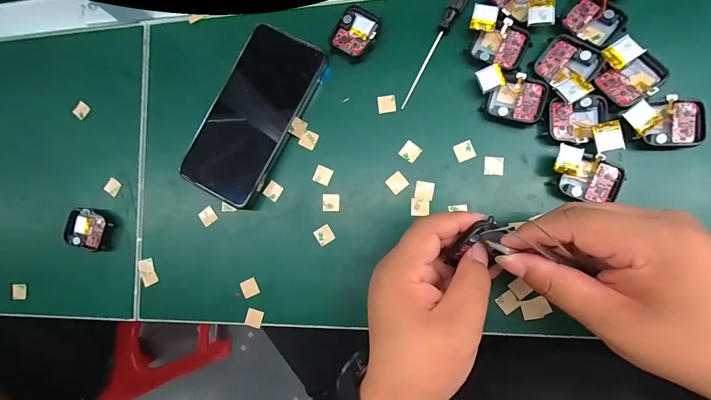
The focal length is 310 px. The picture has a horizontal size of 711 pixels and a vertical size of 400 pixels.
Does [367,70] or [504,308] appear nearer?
[504,308]

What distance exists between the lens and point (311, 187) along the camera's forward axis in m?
0.28

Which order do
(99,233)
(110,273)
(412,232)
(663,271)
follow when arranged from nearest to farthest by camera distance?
(663,271) → (412,232) → (99,233) → (110,273)

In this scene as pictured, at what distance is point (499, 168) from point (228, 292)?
26.6 cm

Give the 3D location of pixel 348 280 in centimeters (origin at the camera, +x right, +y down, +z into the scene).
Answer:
(-0.6, 7.1, 26.8)

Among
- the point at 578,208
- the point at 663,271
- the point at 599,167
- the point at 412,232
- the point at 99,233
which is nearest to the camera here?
the point at 663,271

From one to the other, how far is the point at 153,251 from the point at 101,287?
0.19 m

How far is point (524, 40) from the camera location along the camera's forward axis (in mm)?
252

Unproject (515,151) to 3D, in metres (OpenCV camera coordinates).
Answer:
(0.134, -0.041, 0.257)

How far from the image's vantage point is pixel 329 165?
0.28 metres

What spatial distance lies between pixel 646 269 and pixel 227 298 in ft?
0.98

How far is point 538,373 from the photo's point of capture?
0.744 ft

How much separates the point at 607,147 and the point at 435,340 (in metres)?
0.20

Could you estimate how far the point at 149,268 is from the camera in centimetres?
29.8

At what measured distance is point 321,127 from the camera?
282 millimetres

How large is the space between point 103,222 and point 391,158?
28.7 cm

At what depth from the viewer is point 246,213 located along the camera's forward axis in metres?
0.29

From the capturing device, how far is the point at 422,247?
19.9 cm

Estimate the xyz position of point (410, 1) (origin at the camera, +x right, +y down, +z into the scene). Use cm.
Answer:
(5.0, -18.0, 27.8)

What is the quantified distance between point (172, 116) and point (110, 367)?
61.1 cm

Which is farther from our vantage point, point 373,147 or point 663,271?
point 373,147

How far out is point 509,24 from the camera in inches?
9.92

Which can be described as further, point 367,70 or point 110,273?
point 110,273
